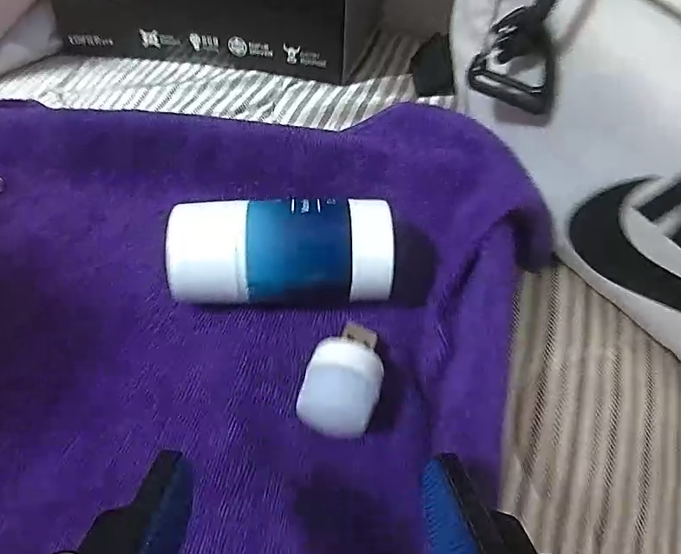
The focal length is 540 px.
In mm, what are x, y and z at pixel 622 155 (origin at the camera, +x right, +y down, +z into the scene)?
(96, -43, 162)

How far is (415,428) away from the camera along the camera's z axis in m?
0.166

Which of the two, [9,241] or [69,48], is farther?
[69,48]

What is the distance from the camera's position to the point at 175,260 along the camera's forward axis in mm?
171

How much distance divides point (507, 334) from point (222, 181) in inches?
5.22

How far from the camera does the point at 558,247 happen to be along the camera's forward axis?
204 mm

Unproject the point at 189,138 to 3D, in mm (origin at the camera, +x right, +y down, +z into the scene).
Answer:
(-63, -60, 216)

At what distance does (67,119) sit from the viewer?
22.1 cm

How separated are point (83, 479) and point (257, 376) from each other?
0.226 feet

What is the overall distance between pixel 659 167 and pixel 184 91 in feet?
0.841

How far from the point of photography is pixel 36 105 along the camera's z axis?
0.231 m

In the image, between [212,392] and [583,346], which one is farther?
[583,346]

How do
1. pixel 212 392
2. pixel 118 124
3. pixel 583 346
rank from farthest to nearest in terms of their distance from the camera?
pixel 118 124
pixel 583 346
pixel 212 392

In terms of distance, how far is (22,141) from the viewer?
22.8 cm

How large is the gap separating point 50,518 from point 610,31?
0.797ft

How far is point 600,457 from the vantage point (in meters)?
0.167

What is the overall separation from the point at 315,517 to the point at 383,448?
0.031 meters

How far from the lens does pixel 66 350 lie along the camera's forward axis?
0.590 ft

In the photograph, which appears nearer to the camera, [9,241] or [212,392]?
[212,392]

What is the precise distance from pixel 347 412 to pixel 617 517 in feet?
0.339

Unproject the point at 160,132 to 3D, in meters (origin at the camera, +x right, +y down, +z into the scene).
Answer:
(-0.077, -0.064, 0.217)

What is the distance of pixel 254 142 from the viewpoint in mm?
212

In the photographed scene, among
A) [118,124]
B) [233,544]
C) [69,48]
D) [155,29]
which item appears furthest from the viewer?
[69,48]
